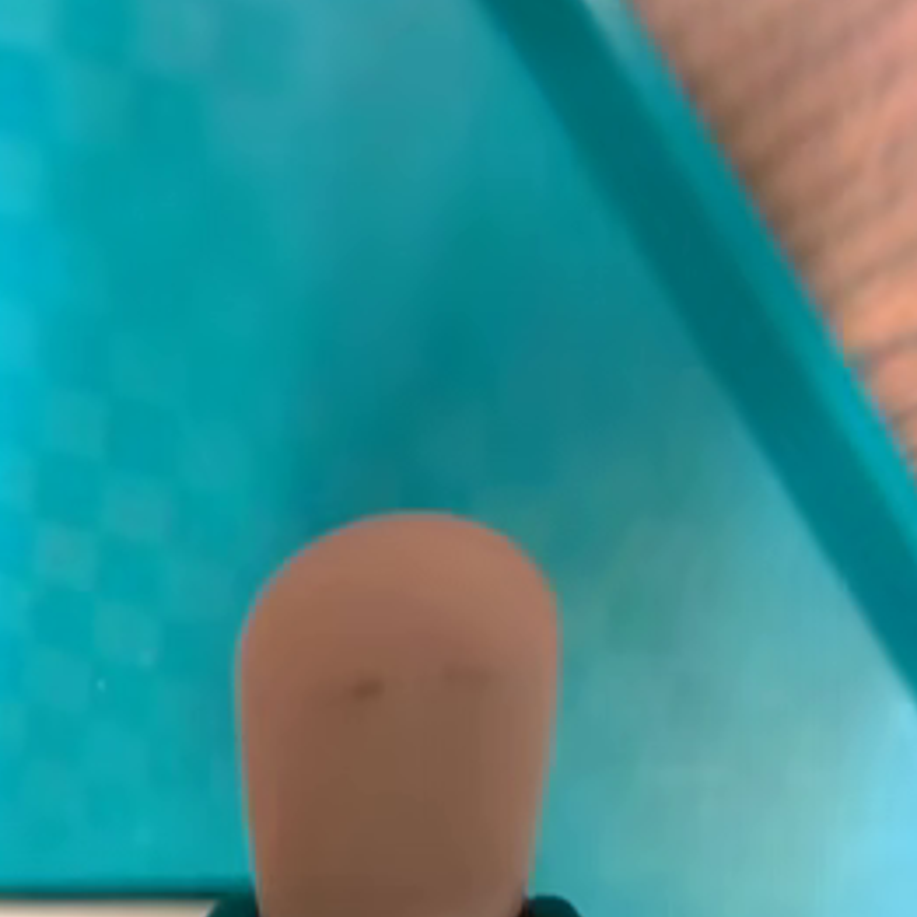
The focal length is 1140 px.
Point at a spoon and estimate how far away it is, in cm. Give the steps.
Position in the image: (400, 638)
Opposite edges: (253, 847), (530, 847)
Size in pixels = 530 - 253 = 277 px
Physical size ~ 2.0 cm
Distance = focal length * physical size / size in pixels = 1140 * 2.0 / 277 = 8.2 cm
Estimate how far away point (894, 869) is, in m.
0.19
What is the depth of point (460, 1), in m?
0.16
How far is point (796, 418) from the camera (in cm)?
16.2
